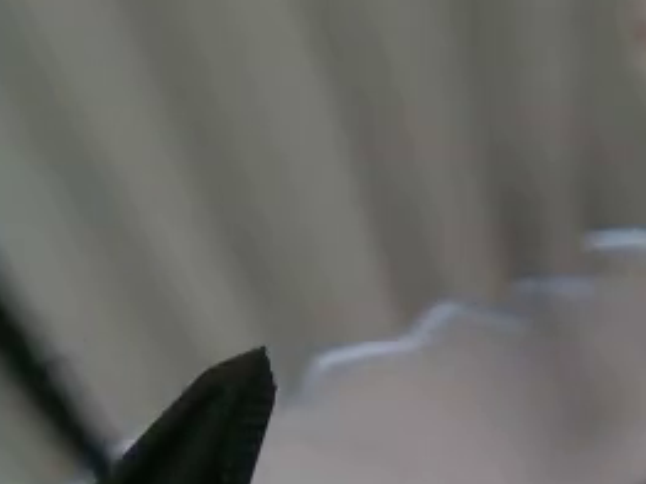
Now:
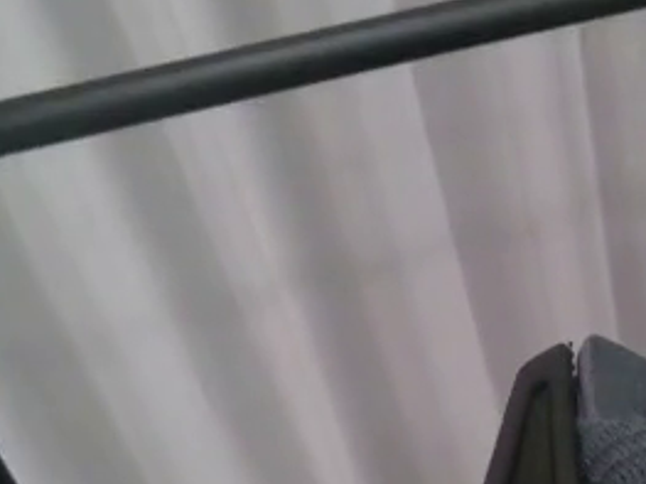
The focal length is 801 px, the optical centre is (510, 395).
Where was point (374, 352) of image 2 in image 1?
[164, 5]
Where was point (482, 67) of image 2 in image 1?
out of view
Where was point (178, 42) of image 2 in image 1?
out of view
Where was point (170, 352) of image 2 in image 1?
out of view
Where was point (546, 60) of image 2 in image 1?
out of view
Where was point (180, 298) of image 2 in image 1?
out of view
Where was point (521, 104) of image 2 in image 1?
out of view
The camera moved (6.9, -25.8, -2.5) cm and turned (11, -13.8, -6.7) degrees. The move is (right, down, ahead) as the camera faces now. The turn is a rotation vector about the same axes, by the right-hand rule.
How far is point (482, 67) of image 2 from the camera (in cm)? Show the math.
In image 1: out of view, so can't triangulate
Depth ≈ 101.4 cm
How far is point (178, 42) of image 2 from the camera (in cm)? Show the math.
In image 1: out of view, so can't triangulate
Depth ≈ 88.8 cm
